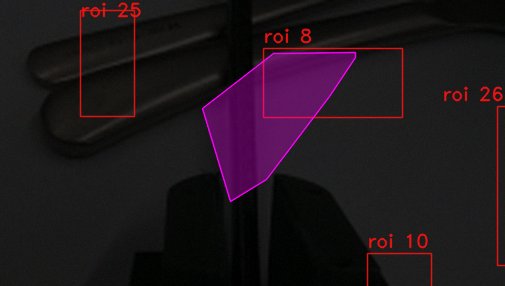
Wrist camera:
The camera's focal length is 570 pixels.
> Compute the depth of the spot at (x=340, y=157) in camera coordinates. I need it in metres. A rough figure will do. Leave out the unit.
0.13
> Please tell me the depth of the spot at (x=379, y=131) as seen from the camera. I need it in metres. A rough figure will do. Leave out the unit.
0.14
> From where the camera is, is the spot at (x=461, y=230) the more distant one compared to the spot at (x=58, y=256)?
Yes
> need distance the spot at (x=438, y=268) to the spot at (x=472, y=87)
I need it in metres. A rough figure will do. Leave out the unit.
0.06
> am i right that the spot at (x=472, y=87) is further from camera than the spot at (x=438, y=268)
Yes
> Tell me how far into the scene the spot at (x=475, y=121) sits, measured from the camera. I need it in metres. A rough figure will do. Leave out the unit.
0.15
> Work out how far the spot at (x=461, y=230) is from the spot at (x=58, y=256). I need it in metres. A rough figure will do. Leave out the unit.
0.09
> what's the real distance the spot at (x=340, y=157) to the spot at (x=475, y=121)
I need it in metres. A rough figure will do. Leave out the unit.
0.04
